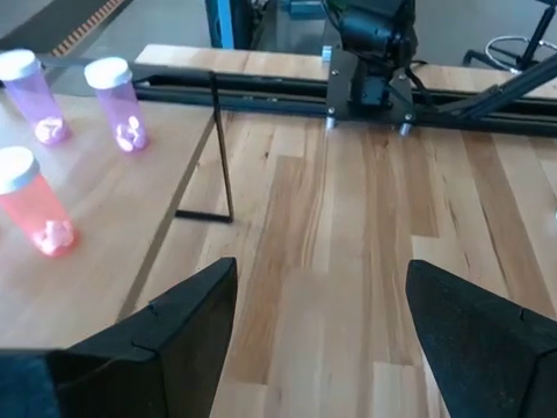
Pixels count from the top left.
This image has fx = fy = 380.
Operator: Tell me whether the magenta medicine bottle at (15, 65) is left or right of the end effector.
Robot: left
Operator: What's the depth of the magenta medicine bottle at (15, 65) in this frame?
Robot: 0.243 metres
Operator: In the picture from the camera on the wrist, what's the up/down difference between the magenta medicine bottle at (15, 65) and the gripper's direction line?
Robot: up 0.062 metres
